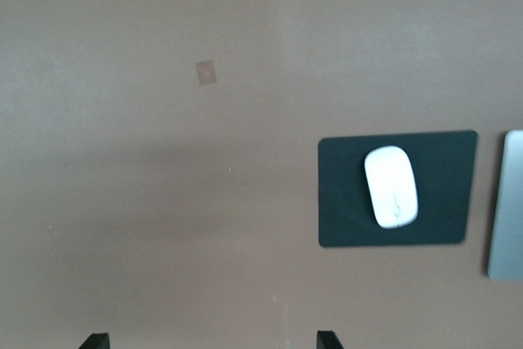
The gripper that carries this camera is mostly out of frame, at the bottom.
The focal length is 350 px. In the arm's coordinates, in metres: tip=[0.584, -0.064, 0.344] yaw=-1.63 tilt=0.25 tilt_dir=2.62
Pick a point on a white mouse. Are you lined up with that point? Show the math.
White mouse: pixel (388, 165)
Spot straight below the gripper: (257, 173)
Offset right in the picture: about 0.171 m
Offset up in the picture: about 0.016 m
Picture right, in the arm's axes = (cos(yaw), sin(yaw)) = (cos(-1.63), sin(-1.63)) = (-0.059, -0.998)
Picture up, in the arm's axes = (-sin(yaw), cos(yaw)) = (0.998, -0.059)
Move = offset right * picture right + offset up * picture up = 0.171 * (-0.059, -0.998) + 0.016 * (0.998, -0.059) = (0.006, -0.172) m
New position = tip + move = (0.584, -0.064) + (0.006, -0.172) = (0.590, -0.236) m
Distance to move = sqrt(0.006^2 + (-0.172)^2) = 0.172 m
Lined up (within 0.02 m)? 0.172 >= 0.02, so no
